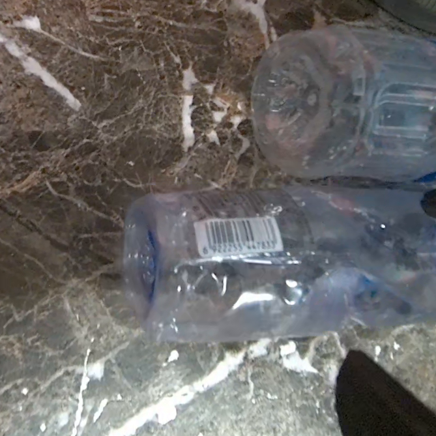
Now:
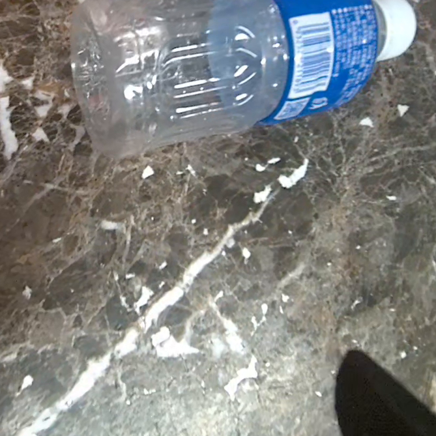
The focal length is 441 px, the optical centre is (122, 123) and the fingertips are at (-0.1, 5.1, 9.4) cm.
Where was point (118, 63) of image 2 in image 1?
[342, 92]
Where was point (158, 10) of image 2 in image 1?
[378, 55]
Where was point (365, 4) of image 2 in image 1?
out of view
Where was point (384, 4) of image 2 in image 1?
out of view
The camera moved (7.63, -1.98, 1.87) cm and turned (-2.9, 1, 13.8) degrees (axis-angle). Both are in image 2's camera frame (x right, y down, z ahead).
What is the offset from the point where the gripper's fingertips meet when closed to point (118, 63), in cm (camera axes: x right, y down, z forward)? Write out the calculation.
Match in image 1: (342, 92)
Lens distortion: small
Without the rotation = (342, 92) rotated by (2.9, -1, -13.8) degrees = (318, 19)
Parallax in x = 318 - 118 = 200 px
Pixels from centre = 318 - 122 = 196 px
Depth = (focal length * move right - pixels from centre * move ahead) / parallax = (441 * 7.63 - 196 * 1.87) / 200 = (3364.83 - 366.52) / 200 = 2998.31 / 200 = 15.0 cm
Right of the camera = (x - centre x) * depth / focal length = (118 - 122) * 15.0 / 441 = -0.1 cm
Down from the camera = (y - centre y) * depth / focal length = (63 - 123) * 15.0 / 441 = -2.0 cm
From the fingertips = (right, down, depth) - fingertips = (-0.1, -2.0, 15.0) - (-0.1, 5.1, 9.4) = (0.0, -7.1, 5.6) cm
Between the fingers? no
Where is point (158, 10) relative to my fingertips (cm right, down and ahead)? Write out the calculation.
Match in image 1: (378, 55)
Lens distortion: small
Without the rotation = (378, 55) rotated by (2.9, -1, -13.8) degrees = (345, -26)
Parallax in x = 345 - 158 = 187 px
Pixels from centre = 345 - 122 = 223 px
Depth = (focal length * move right - pixels from centre * move ahead) / parallax = (441 * 7.63 - 223 * 1.87) / 187 = (3364.83 - 417.01) / 187 = 2947.82 / 187 = 15.8 cm
Right of the camera ~ 1.3 cm
Down from the camera ~ -3.8 cm
From the fingertips = (right, down, depth) - fingertips = (1.3, -3.8, 15.8) - (-0.1, 5.1, 9.4) = (1.4, -8.9, 6.4) cm
Between the fingers? no
